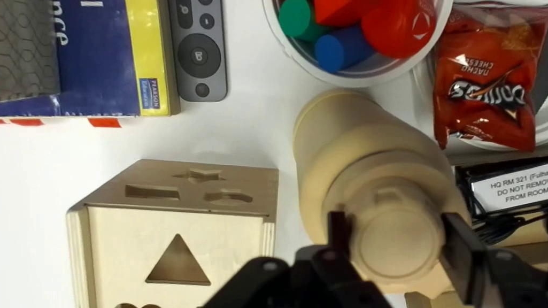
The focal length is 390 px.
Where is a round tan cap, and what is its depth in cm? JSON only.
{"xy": [397, 237], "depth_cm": 15.4}
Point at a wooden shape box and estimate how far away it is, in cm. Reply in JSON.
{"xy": [169, 228], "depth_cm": 28.7}
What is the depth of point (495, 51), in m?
0.333
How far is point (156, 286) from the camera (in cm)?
30.1
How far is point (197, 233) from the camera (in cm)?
28.9
